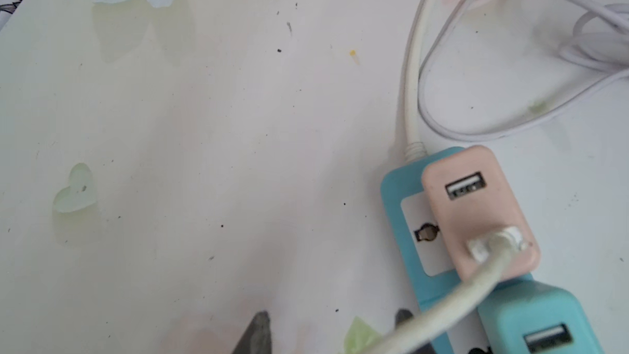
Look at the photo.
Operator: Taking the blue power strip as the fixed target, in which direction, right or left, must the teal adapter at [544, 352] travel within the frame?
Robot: left
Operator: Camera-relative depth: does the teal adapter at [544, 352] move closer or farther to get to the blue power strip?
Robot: farther
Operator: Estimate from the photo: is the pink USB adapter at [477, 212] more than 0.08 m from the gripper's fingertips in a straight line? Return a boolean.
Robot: False
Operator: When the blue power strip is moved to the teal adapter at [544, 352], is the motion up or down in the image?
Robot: down
